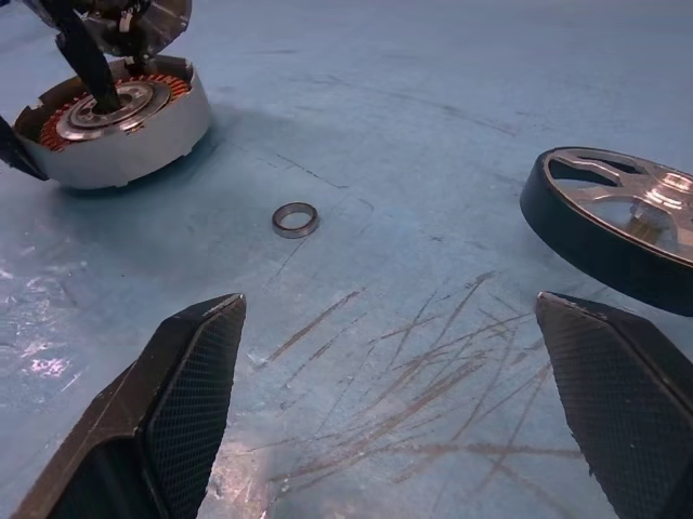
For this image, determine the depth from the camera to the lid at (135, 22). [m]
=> It's about 0.210 meters away.
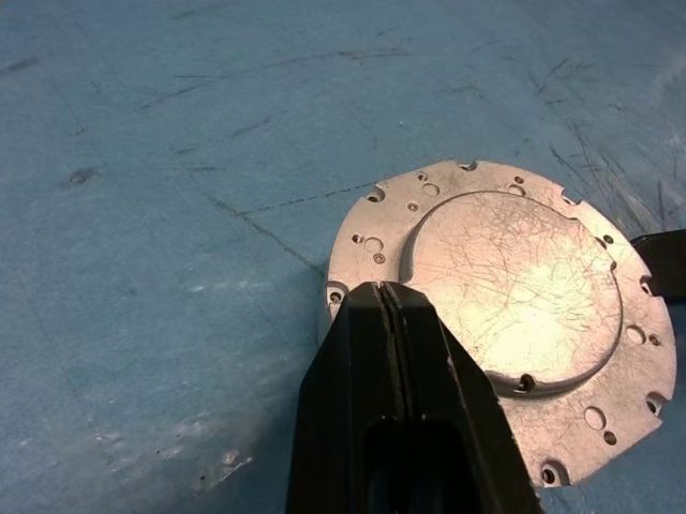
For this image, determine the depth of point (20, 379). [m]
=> It's about 0.120 meters away.
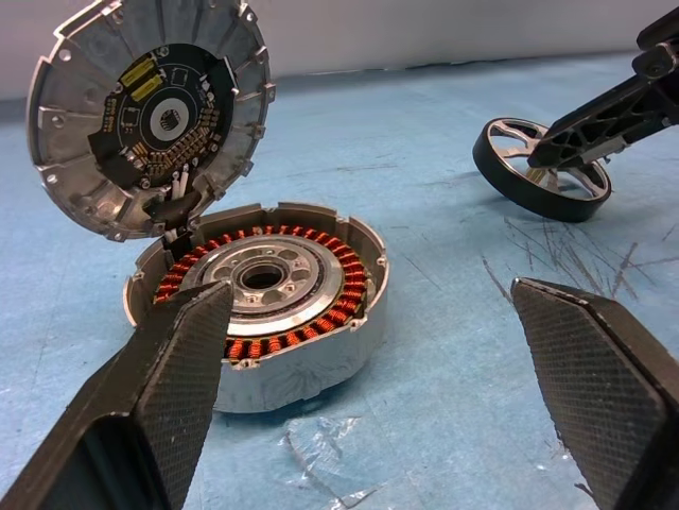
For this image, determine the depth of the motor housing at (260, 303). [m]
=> It's about 0.160 meters away.
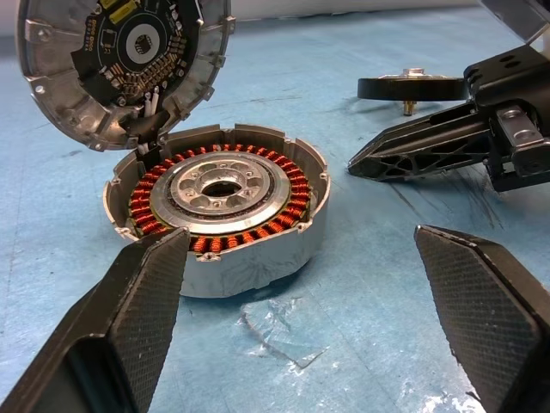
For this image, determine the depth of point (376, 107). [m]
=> It's about 0.294 meters away.
